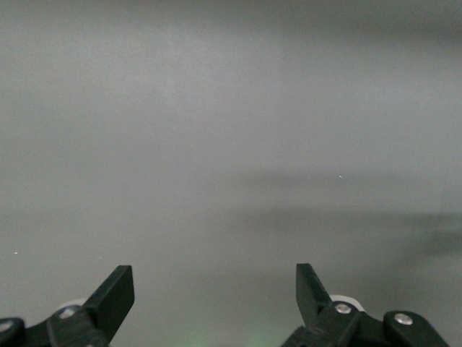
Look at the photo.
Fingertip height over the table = 41.5 centimeters.
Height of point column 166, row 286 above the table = 0.0 centimeters.
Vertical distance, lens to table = 56.1 centimeters.
